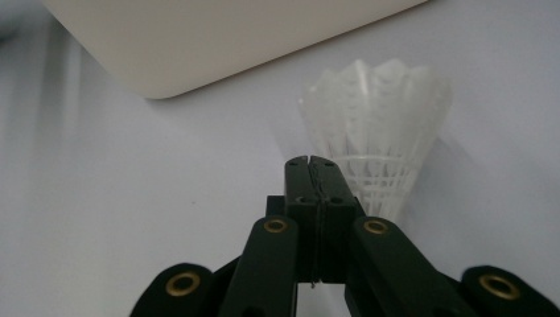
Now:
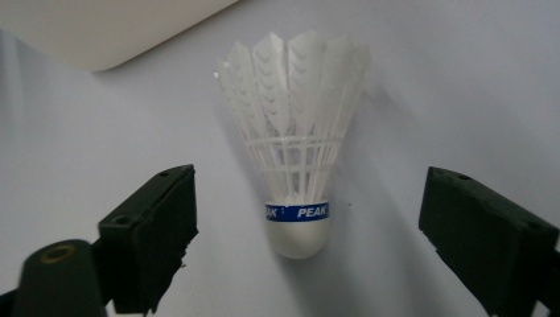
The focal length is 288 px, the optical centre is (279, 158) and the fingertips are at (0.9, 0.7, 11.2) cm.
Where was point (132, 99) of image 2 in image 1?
[185, 126]
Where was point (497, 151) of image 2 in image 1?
out of view
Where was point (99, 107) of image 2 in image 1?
[151, 131]
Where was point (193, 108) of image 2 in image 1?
[247, 136]
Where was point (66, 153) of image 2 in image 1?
[112, 171]
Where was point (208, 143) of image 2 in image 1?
[262, 167]
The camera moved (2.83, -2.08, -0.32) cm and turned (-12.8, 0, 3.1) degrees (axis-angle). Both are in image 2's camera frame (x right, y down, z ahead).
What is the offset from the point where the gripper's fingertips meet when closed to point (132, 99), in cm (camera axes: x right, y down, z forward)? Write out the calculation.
Same point in image 1: (185, 126)
Lens distortion: small
Without the rotation = (185, 126) rotated by (12.8, 0, -3.1) degrees = (177, 64)
Parallax in x = 177 − 132 = 45 px
Pixels from centre = 177 − 279 = -102 px
Depth = (focal length × move right − pixels from centre × move ahead) ÷ parallax = (288 × 2.83 − (-102) × (-0.32)) ÷ 45 = (815.04 − 32.64) ÷ 45 = 782.4 ÷ 45 = 17.4 cm
Right of the camera = (x − centre x) × depth ÷ focal length = (132 − 279) × 17.4 ÷ 288 = -8.9 cm
Down from the camera = (y − centre y) × depth ÷ focal length = (99 − 158) × 17.4 ÷ 288 = -3.6 cm
From the fingertips = (right, down, depth) − fingertips = (-8.9, -3.6, 17.4) − (0.9, 0.7, 11.2) = (-9.8, -4.3, 6.2) cm
Between the fingers? no
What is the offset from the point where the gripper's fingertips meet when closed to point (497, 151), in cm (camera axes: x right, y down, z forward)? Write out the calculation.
Same point in image 1: out of view, so can't triangulate
Estimated depth ≈ 12.5 cm
Right of the camera = (x − centre x) × depth ÷ focal length = (497 − 279) × 12.5 ÷ 288 = 9.5 cm
Down from the camera = (y − centre y) × depth ÷ focal length = (151 − 158) × 12.5 ÷ 288 = -0.3 cm
From the fingertips = (right, down, depth) − fingertips = (9.5, -0.3, 12.5) − (0.9, 0.7, 11.2) = (8.6, -1.0, 1.3) cm
Between the fingers? no
